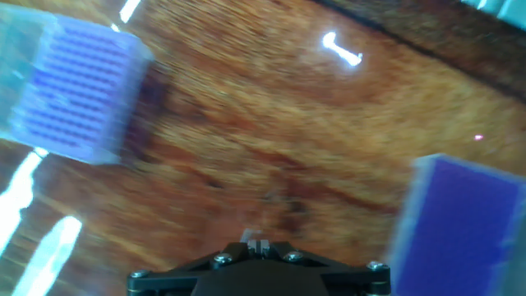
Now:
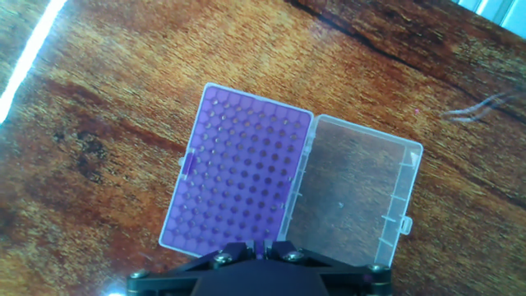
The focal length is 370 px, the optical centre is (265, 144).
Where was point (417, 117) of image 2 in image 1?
out of view
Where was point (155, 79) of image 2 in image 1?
[351, 146]
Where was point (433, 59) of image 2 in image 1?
out of view
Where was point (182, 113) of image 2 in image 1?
[378, 174]
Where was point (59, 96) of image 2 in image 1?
[266, 163]
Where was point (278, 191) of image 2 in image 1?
[495, 249]
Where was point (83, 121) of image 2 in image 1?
[287, 184]
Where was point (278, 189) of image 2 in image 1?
[495, 247]
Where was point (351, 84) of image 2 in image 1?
out of view
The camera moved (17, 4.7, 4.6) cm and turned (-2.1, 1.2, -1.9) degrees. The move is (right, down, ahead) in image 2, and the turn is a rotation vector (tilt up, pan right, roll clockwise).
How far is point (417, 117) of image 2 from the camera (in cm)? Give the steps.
In image 1: out of view, so can't triangulate
Depth by eye: about 30.8 cm
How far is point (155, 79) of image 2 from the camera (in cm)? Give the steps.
In image 1: (351, 146)
Lens distortion: small
With the camera's turn undone = (351, 146) rotated by (2.1, -1.2, 1.9) degrees = (343, 135)
Shift in x = 343 - 155 = 188 px
Pixels from centre = 343 - 265 = 78 px
Depth = (focal length * move right - pixels from centre * move ahead) / shift = (370 * 17 - 78 * 4.6) / 188 = (6290 - 358.8) / 188 = 5931.2 / 188 = 31.5 cm
